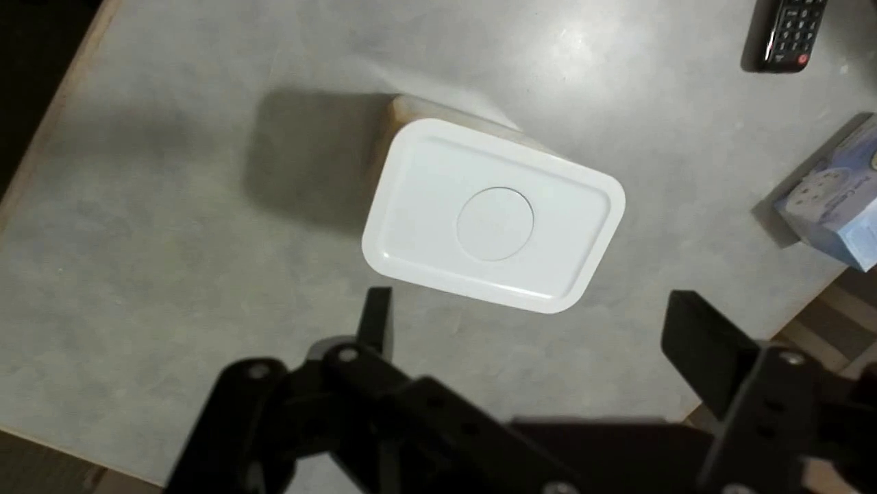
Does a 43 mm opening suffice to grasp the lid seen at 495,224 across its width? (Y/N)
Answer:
N.
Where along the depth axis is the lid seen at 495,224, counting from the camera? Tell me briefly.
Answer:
Seen from the camera, the lid seen at 495,224 lies at a depth of 319 mm.
